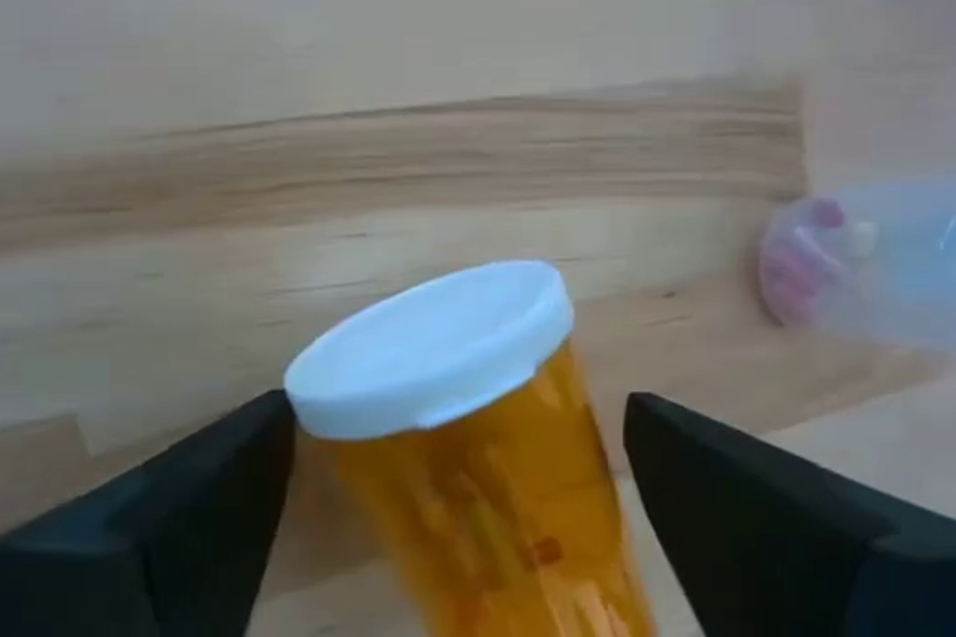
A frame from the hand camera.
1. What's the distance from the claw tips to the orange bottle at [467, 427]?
Roughly 26 millimeters.
